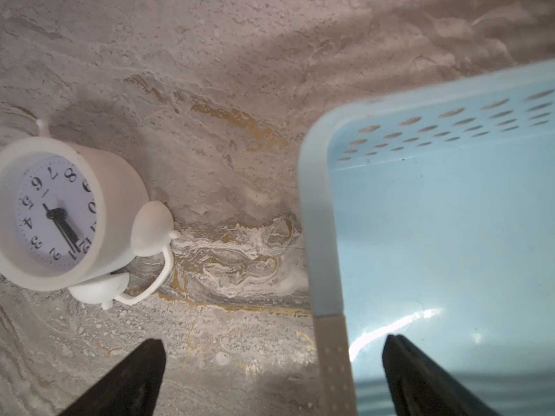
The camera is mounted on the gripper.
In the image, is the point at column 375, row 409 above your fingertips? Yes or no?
no
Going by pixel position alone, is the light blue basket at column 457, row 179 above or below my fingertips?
above
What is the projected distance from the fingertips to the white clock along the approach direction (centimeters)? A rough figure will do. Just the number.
7
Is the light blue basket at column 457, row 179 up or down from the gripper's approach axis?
up
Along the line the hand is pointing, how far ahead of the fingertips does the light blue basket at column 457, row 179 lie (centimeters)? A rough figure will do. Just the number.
8
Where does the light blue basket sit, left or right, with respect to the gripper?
right
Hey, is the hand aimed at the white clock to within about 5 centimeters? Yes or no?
no
